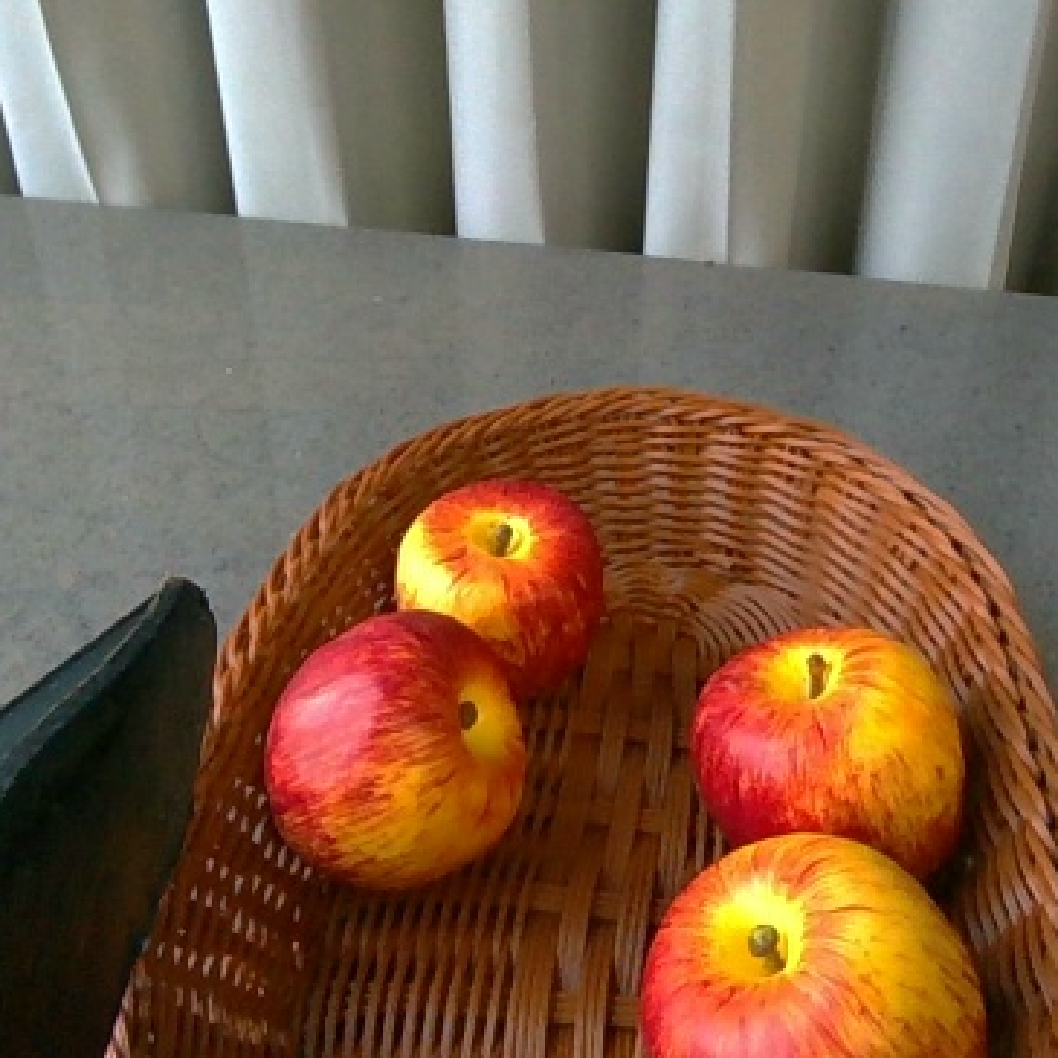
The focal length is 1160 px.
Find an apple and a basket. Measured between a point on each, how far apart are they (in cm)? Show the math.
Apple: pixel (398, 731), depth ≈ 29.4 cm
Basket: pixel (752, 523), depth ≈ 44.3 cm
Gap in the image plane ≈ 11.9 cm
Depth gap = 44.3 - 29.4 = 14.9 cm
Straight-line distance = sqrt(gap in the image plane^2 + depth gap^2) = sqrt(11.9^2 + 14.9^2) = 19.1 cm
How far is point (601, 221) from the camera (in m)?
0.740
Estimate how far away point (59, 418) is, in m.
0.567
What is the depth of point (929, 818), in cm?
29.7
